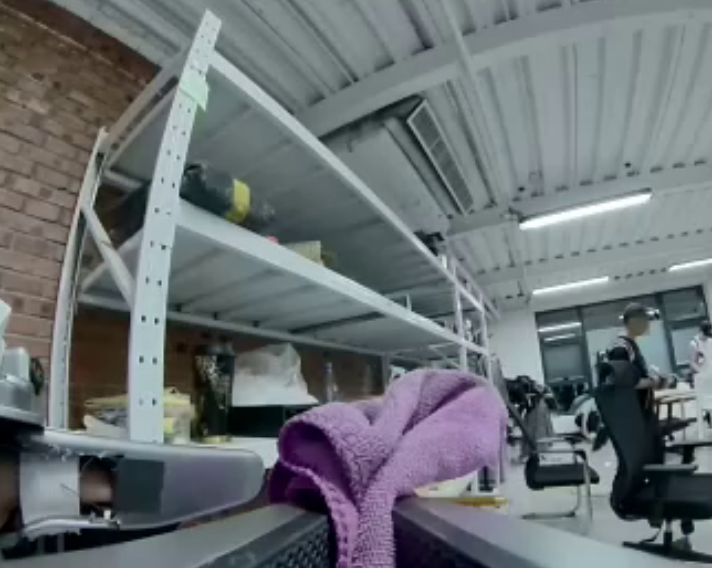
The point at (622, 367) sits 1.43 metres from the camera.
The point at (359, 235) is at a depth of 1.51 metres.
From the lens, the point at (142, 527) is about 0.10 metres away.
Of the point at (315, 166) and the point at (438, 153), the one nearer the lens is the point at (315, 166).
